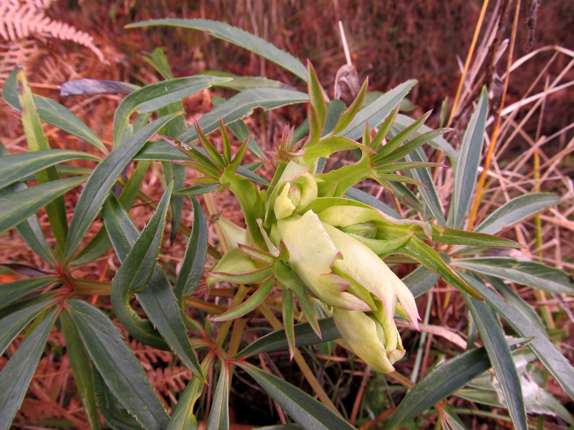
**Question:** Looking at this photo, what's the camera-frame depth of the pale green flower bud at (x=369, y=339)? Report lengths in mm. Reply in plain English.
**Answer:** 150 millimeters from the camera.

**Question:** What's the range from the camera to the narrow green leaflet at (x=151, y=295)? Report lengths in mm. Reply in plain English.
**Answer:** It's about 200 millimeters away.

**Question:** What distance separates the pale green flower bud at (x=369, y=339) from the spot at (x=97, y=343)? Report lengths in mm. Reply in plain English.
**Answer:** They're about 128 millimeters apart.

